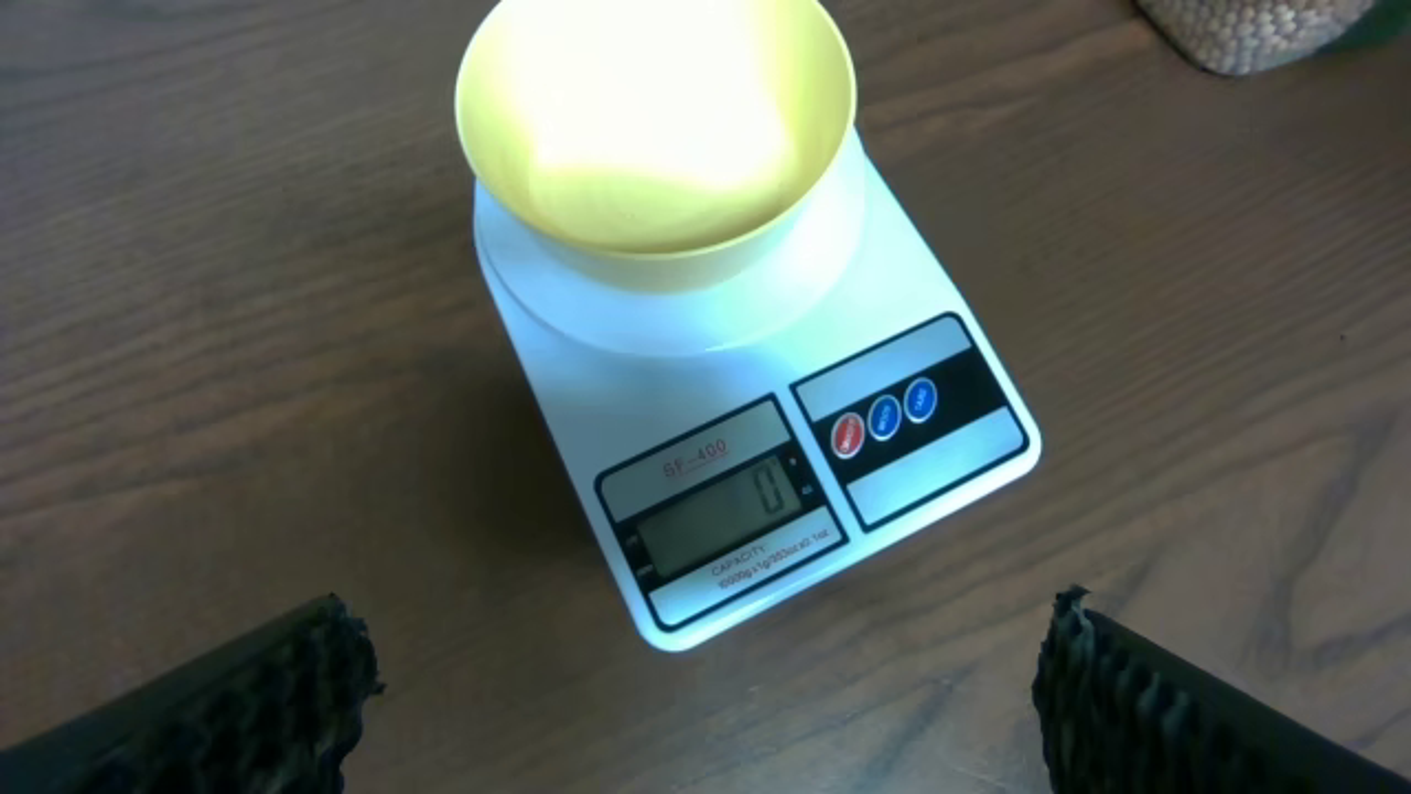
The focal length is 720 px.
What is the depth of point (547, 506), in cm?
25.3
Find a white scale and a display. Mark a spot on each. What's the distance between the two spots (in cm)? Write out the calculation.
White scale: at (785, 415), depth ~ 24.3 cm
Display: at (688, 532), depth ~ 23.2 cm
Difference across the image ~ 5.0 cm
Depth difference = 24.3 - 23.2 = 1.1 cm
Distance = sqrt(difference across the image**2 + depth difference**2) = sqrt(5.0**2 + 1.1**2) = 5.1 cm
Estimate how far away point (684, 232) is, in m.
0.247
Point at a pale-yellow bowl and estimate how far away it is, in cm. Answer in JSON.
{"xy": [653, 111], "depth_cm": 25.6}
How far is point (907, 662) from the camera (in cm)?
23.6
